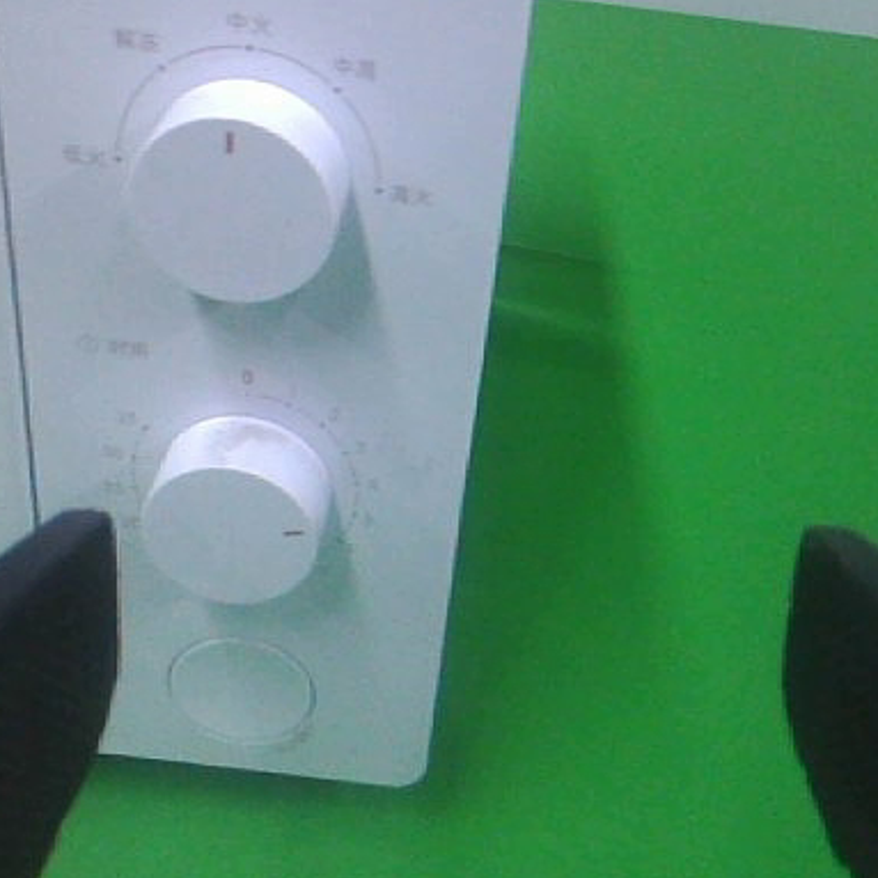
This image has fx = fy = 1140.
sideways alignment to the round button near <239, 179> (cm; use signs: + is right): -4
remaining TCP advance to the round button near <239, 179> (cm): 9
